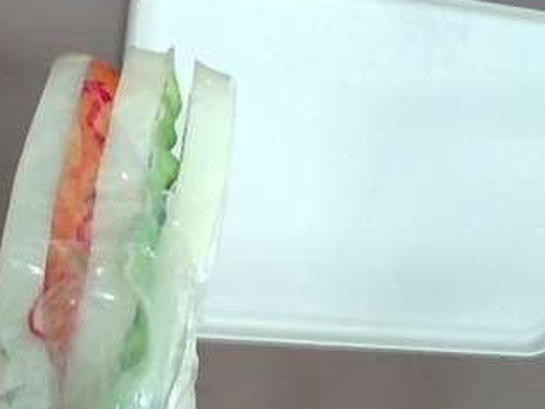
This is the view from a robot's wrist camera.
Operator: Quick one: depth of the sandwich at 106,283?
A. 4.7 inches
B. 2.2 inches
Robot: A
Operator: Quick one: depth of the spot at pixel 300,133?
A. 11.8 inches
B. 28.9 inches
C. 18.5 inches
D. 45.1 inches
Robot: C
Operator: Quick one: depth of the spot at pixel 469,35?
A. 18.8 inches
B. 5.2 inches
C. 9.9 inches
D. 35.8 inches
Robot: A
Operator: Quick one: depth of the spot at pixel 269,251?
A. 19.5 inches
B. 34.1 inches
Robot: A
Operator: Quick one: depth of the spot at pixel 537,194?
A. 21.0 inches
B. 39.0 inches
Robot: A
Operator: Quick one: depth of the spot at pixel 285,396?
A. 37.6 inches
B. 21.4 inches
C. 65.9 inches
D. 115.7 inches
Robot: B
